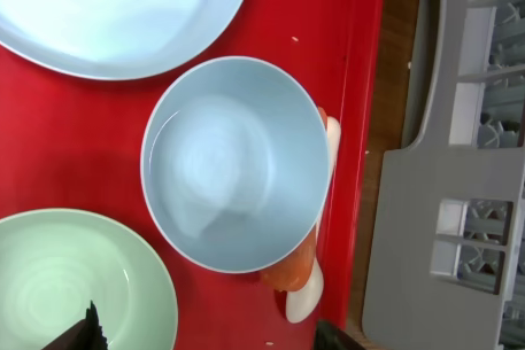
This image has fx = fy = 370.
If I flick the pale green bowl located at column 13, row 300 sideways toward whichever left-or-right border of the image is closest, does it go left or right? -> Left
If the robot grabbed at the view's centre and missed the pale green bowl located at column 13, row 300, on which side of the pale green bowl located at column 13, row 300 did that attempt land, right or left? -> Right
